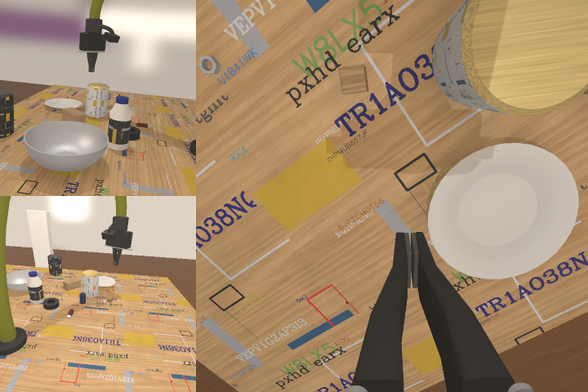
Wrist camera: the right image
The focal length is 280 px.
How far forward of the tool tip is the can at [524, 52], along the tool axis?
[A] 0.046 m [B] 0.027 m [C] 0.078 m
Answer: B
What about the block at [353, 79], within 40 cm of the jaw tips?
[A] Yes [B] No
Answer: A
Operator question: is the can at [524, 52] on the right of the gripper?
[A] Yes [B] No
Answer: A
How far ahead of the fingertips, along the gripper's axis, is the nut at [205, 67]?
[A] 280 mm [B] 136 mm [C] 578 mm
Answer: B
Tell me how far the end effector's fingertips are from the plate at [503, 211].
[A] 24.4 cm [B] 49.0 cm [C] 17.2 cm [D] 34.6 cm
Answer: C
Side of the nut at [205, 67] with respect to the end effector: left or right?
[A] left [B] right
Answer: A
